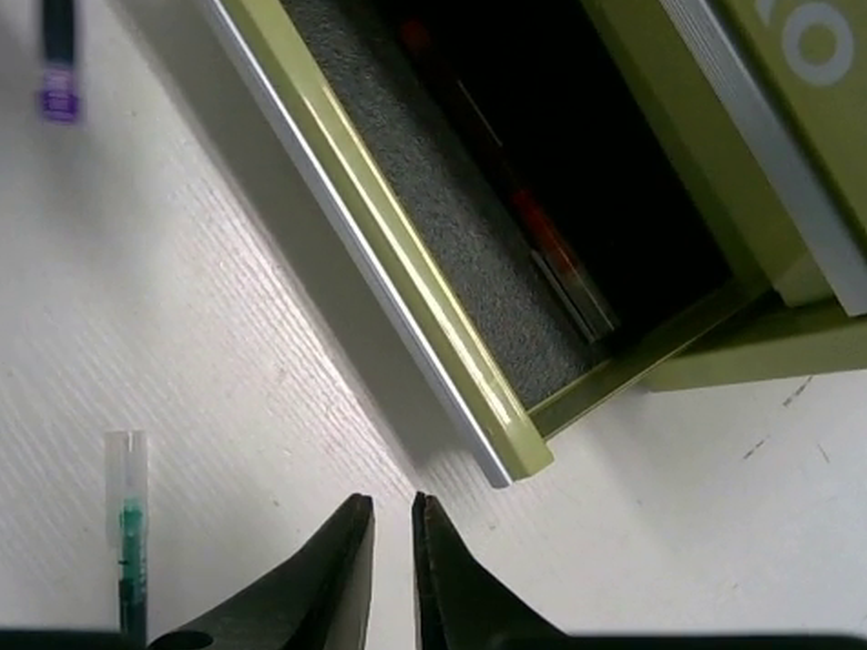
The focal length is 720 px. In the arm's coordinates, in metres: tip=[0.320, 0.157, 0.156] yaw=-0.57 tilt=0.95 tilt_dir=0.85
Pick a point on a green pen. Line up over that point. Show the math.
Green pen: at (124, 445)
Spot straight below the gripper: (333, 489)
Gap right in the image ~ -0.080 m
Gap up in the image ~ 0.016 m
Image right, in the arm's axes = (cos(yaw), sin(yaw)) = (cos(-0.57), sin(-0.57)) = (0.842, -0.540)
Image up, in the arm's axes = (-sin(yaw), cos(yaw)) = (0.540, 0.842)
Move = gap right * image right + gap up * image up = -0.080 * (0.842, -0.540) + 0.016 * (0.540, 0.842) = (-0.059, 0.057) m
Target = tip + move = (0.320, 0.157) + (-0.059, 0.057) = (0.261, 0.214) m
Length of the move = sqrt((-0.059)**2 + 0.057**2) = 0.082 m
Lined up already (within 0.02 m)? 0.082 >= 0.02, so no
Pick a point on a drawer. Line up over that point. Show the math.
Drawer: at (419, 241)
Spot straight below the gripper: (333, 489)
Gap right in the image ~ 0.017 m
Gap up in the image ~ 0.079 m
Image right, in the arm's axes = (cos(yaw), sin(yaw)) = (cos(-0.57), sin(-0.57)) = (0.842, -0.540)
Image up, in the arm's axes = (-sin(yaw), cos(yaw)) = (0.540, 0.842)
Move = gap right * image right + gap up * image up = 0.017 * (0.842, -0.540) + 0.079 * (0.540, 0.842) = (0.057, 0.057) m
Target = tip + move = (0.320, 0.157) + (0.057, 0.057) = (0.377, 0.214) m
Length of the move = sqrt(0.057**2 + 0.057**2) = 0.081 m
Lined up already (within 0.02 m)? 0.081 >= 0.02, so no
